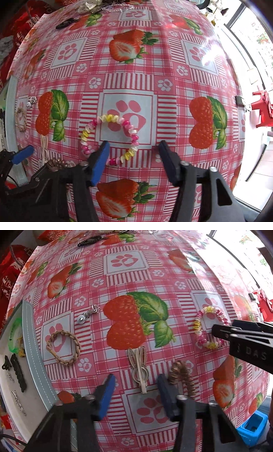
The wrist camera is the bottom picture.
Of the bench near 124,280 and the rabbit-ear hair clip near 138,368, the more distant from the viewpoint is the bench.
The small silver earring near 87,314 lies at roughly 13.6 cm from the camera.
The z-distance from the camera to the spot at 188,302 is 14.2 cm.
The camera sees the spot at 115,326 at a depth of 13.4 cm.
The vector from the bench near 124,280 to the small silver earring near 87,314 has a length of 7.6 cm.
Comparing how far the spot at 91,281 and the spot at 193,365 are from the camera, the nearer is the spot at 193,365.
